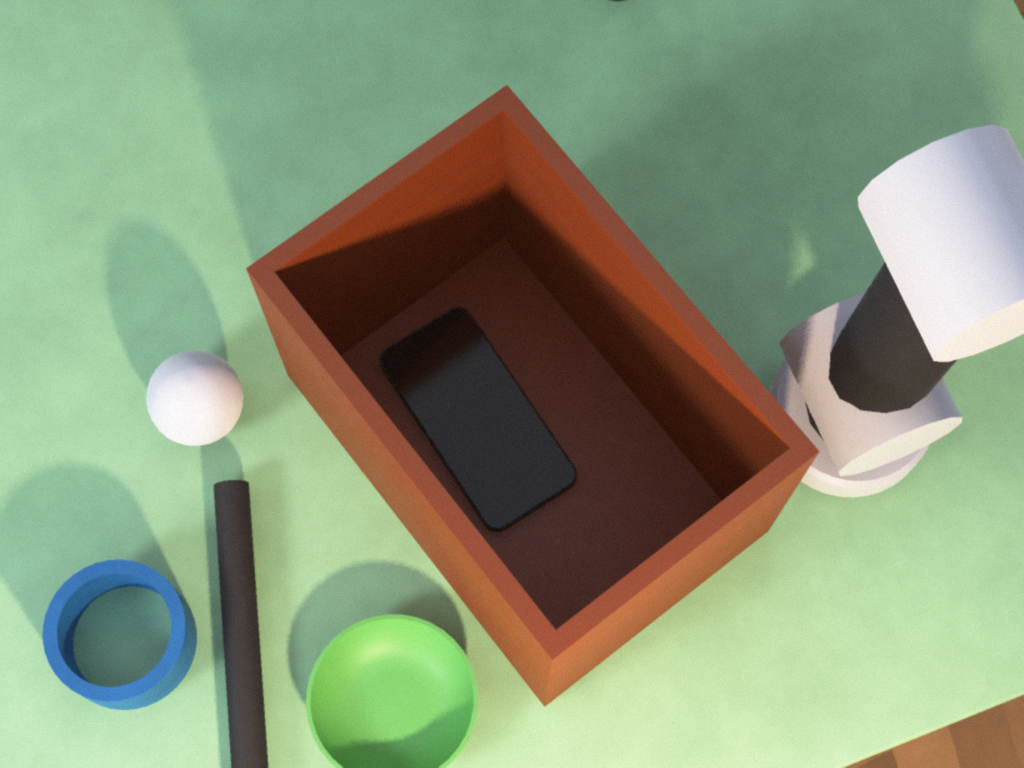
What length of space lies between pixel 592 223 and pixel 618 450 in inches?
8.87

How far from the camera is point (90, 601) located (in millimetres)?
1259

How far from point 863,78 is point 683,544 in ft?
1.614

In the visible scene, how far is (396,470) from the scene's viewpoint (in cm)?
109.8

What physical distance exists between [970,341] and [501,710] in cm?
44.2

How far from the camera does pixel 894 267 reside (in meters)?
0.979

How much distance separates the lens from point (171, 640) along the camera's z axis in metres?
1.208

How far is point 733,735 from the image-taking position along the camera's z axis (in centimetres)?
123.8

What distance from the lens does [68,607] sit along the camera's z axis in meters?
1.225

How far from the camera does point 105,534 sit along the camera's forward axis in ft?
4.190

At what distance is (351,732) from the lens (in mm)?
1232

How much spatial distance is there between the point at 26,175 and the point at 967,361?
0.707 metres

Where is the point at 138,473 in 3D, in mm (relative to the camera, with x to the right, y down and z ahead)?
(-265, 63, 1290)

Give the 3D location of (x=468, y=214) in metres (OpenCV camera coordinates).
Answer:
(-0.030, -0.116, 1.247)

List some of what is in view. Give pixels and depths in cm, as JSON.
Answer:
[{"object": "bowl", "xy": [392, 696], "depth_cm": 124.1}]

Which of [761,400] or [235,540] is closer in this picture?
[761,400]

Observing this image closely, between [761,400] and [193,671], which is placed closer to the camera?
[761,400]

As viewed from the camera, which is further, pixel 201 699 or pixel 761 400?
pixel 201 699
